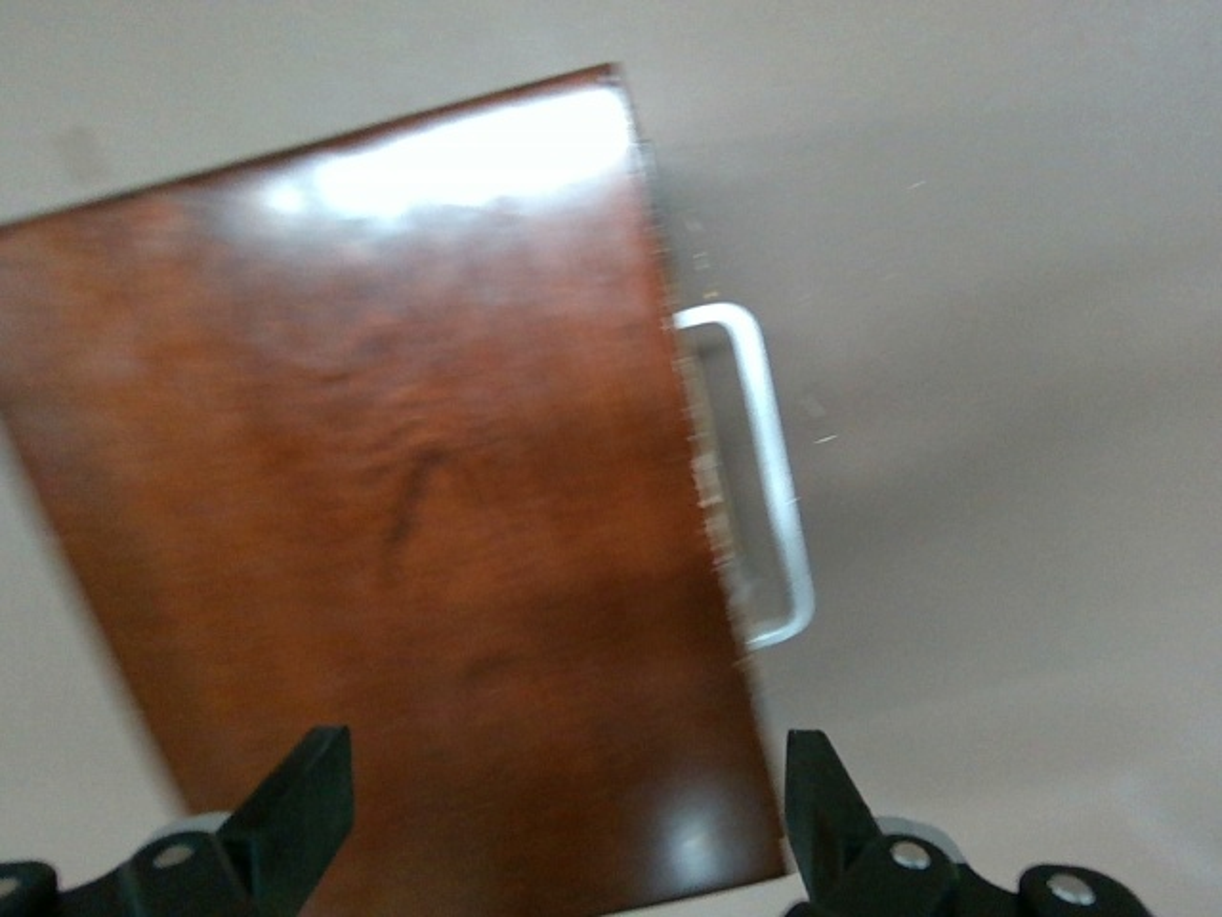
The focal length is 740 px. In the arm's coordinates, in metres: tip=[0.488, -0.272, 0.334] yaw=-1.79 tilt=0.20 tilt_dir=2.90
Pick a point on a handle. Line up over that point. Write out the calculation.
Handle: pixel (766, 480)
Spot straight below the gripper: (591, 531)
Offset right in the image ≈ 0.109 m
Offset up in the image ≈ -0.044 m, ignoring height (the point only appears above the landing spot because of the viewpoint)
Image right, in the arm's axes = (cos(yaw), sin(yaw)) = (cos(-1.79), sin(-1.79)) = (-0.217, -0.976)
Image up, in the arm's axes = (-sin(yaw), cos(yaw)) = (0.976, -0.217)
Move = offset right × image right + offset up × image up = 0.109 × (-0.217, -0.976) + (-0.044) × (0.976, -0.217) = (-0.067, -0.097) m
Goal = tip + move = (0.488, -0.272) + (-0.067, -0.097) = (0.421, -0.369) m
Distance to move = √((-0.067)² + (-0.097)²) = 0.118 m
Lined up to begin with (within 0.02 m)? 0.118 ≥ 0.02, so no
